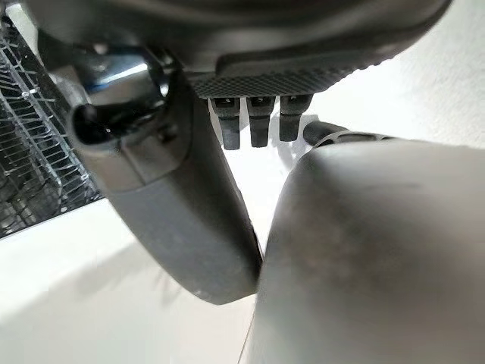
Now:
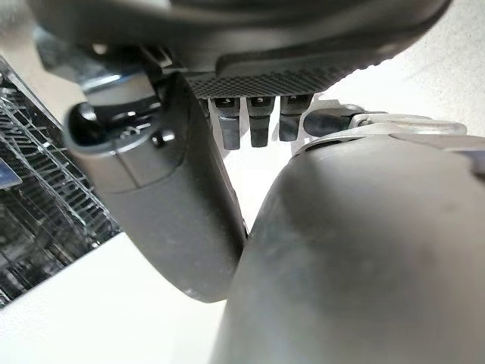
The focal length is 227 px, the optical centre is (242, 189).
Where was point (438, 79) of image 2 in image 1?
[439, 121]
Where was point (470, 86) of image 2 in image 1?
[466, 135]
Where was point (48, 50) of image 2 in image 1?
on the gripper
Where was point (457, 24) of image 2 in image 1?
[469, 74]
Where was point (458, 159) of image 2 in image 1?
out of view
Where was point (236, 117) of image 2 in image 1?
on the gripper
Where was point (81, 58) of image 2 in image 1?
on the gripper
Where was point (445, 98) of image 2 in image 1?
[441, 141]
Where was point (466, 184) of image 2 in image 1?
out of view
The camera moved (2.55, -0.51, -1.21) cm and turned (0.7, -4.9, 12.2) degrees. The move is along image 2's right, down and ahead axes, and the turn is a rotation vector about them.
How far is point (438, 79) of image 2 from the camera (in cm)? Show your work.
Same point in image 1: (439, 121)
Lens distortion: small
Without the rotation = (439, 121) rotated by (-0.7, 4.9, -12.2) degrees = (454, 73)
Parallax in x = 454 - 438 = 16 px
Pixels from centre = 454 - 242 = 212 px
Depth = (focal length * move right - pixels from centre * move ahead) / parallax = (227 * 2.55 - 212 * (-1.21)) / 16 = (578.85 - (-256.52)) / 16 = 835.37 / 16 = 52.2 cm
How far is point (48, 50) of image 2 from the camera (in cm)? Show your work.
Same point in image 1: it moves with the camera, so can't triangulate
Depth by eye ~ 4.4 cm
